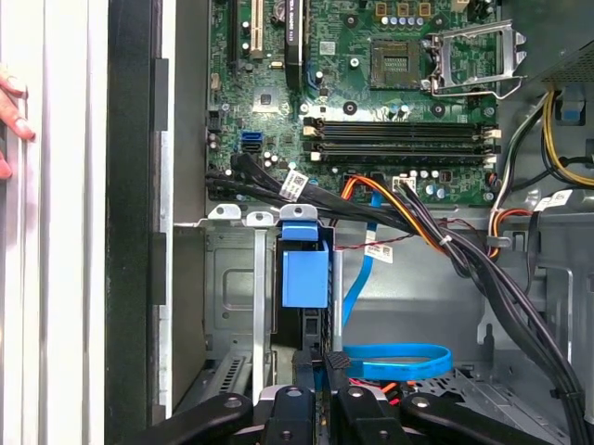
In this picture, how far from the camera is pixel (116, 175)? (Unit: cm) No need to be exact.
15 cm
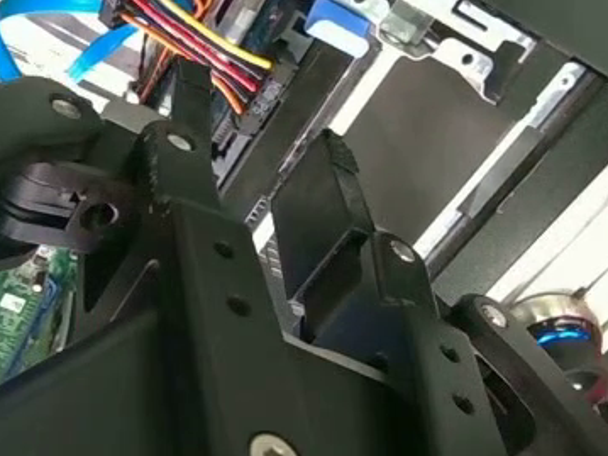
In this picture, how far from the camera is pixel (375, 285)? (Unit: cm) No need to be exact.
11 cm
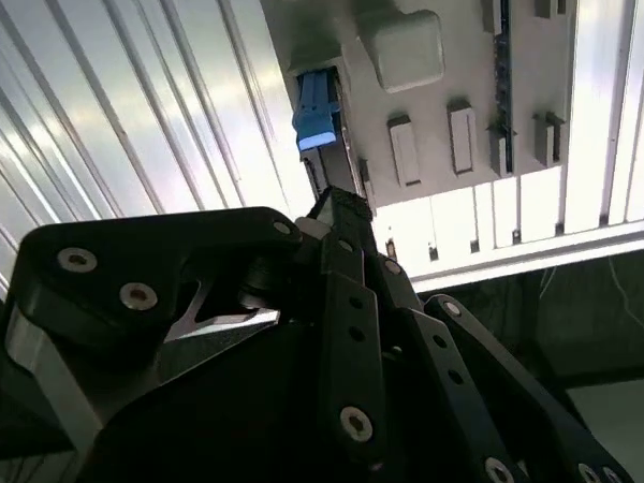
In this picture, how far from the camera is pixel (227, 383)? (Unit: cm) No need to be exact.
7 cm
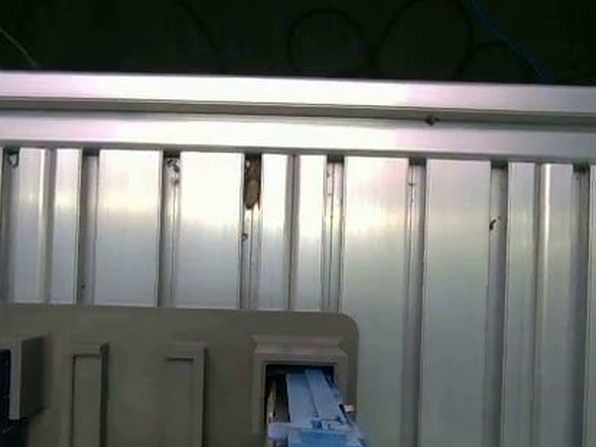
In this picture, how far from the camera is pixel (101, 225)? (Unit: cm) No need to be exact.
28 cm
